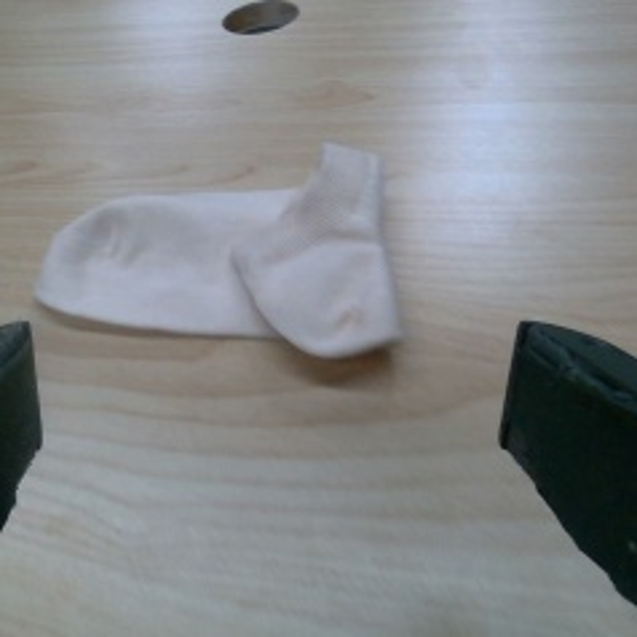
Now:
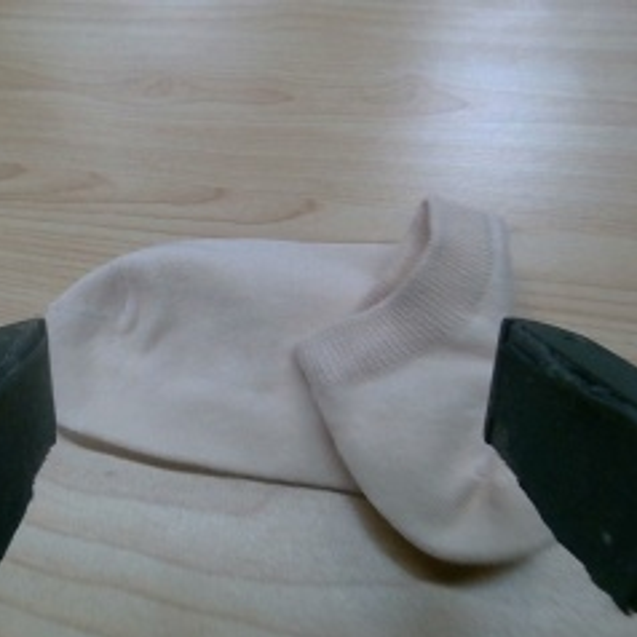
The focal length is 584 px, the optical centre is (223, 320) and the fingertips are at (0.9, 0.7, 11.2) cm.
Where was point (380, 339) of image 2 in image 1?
[288, 235]
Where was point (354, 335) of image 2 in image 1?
[270, 235]
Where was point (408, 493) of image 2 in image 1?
[303, 322]
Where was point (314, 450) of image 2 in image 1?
[244, 313]
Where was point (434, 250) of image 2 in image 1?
[324, 174]
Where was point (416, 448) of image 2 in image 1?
[310, 296]
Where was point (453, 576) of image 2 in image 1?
[338, 381]
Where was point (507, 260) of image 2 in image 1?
[379, 179]
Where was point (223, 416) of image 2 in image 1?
[181, 299]
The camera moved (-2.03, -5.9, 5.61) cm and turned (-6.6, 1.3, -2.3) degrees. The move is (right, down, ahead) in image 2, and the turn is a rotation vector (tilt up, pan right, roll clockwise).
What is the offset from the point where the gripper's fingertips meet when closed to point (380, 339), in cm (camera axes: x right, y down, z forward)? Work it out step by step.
In image 1: (288, 235)
Lens distortion: small
With the camera's turn undone = (288, 235) rotated by (6.6, -1.3, 2.3) degrees = (281, 168)
Disparity in y = 168 − 339 = -171 px
Pixels from centre = 168 − 320 = -152 px
Depth = (focal length × move down − pixels from centre × move ahead) ÷ disparity = (584 × (-5.9) − (-152) × 5.61) ÷ (-171) = (-3445.6 − (-852.72)) ÷ (-171) = -2592.88 ÷ (-171) = 15.2 cm
Right of the camera = (x − centre x) × depth ÷ focal length = (380 − 223) × 15.2 ÷ 584 = 4.1 cm
Down from the camera = (y − centre y) × depth ÷ focal length = (339 − 320) × 15.2 ÷ 584 = 0.5 cm
From the fingertips = (right, down, depth) − fingertips = (4.1, 0.5, 15.2) − (0.9, 0.7, 11.2) = (3.2, -0.2, 4.0) cm
Between the fingers? no
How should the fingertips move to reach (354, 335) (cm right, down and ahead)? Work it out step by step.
In image 1: (270, 235)
Lens distortion: small
With the camera's turn undone = (270, 235) rotated by (6.6, -1.3, 2.3) degrees = (262, 167)
Disparity in y = 167 − 335 = -168 px
Pixels from centre = 167 − 320 = -153 px
Depth = (focal length × move down − pixels from centre × move ahead) ÷ disparity = (584 × (-5.9) − (-153) × 5.61) ÷ (-168) = (-3445.6 − (-858.33)) ÷ (-168) = -2587.27 ÷ (-168) = 15.4 cm
Right of the camera = (x − centre x) × depth ÷ focal length = (354 − 223) × 15.4 ÷ 584 = 3.5 cm
Down from the camera = (y − centre y) × depth ÷ focal length = (335 − 320) × 15.4 ÷ 584 = 0.4 cm
From the fingertips = (right, down, depth) − fingertips = (3.5, 0.4, 15.4) − (0.9, 0.7, 11.2) = (2.6, -0.3, 4.2) cm
Between the fingers? no
